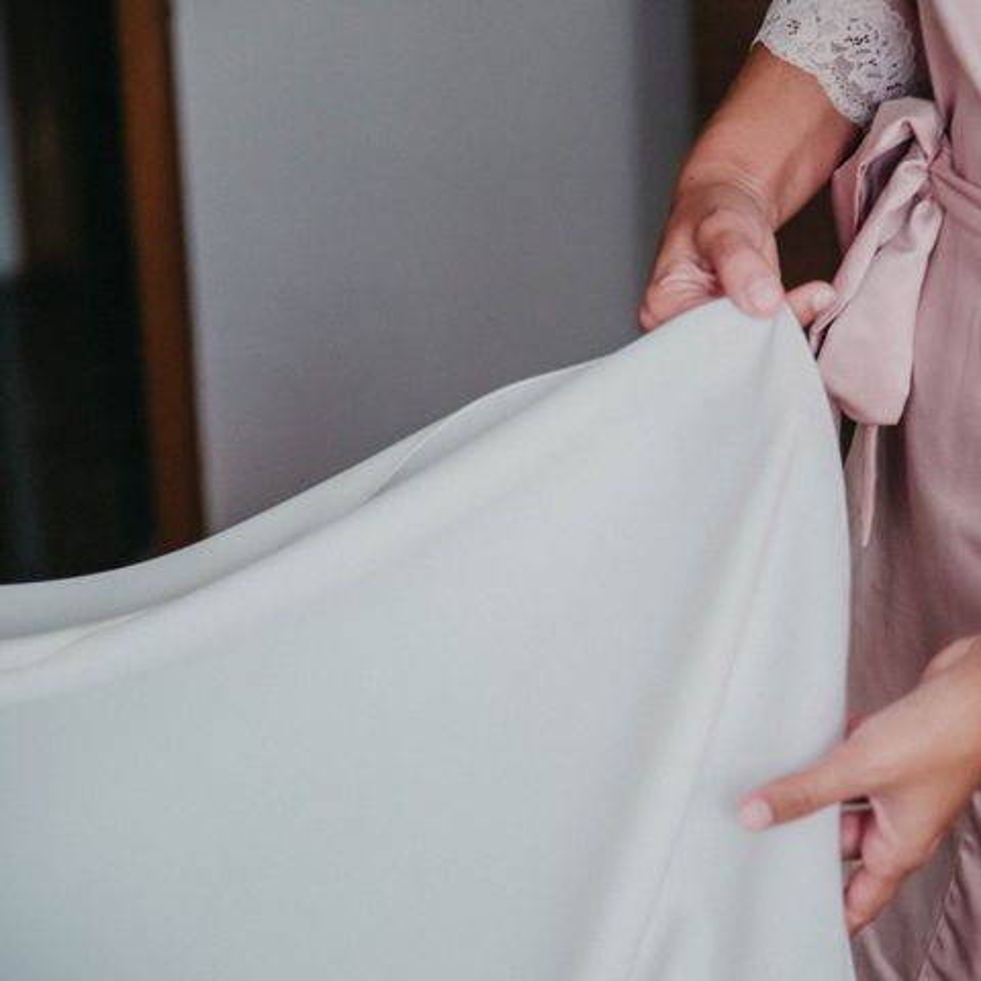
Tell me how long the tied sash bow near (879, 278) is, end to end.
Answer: Best guess, 0.24 meters.
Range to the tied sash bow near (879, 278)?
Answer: Estimated at 1.35 meters.
